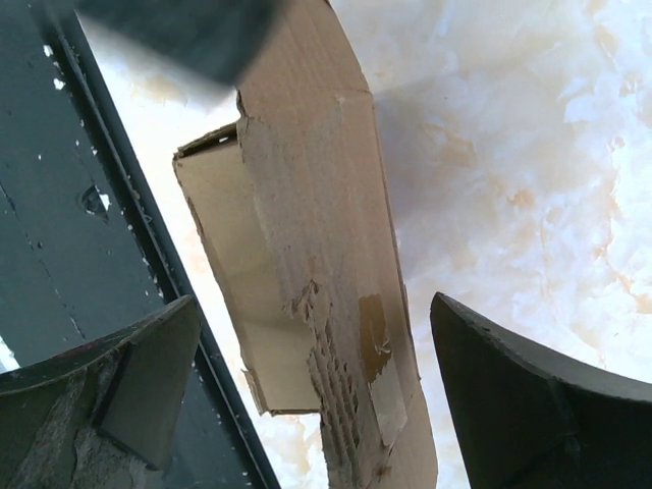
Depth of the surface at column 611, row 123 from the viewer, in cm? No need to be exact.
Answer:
22 cm
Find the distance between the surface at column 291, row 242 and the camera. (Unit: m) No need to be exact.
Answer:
0.09 m
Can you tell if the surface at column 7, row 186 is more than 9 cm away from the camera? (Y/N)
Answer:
Y
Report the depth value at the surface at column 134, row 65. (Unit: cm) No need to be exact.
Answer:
22 cm
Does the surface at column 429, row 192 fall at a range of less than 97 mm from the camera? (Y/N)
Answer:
N
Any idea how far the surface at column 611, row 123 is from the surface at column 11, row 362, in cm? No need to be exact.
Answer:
40 cm
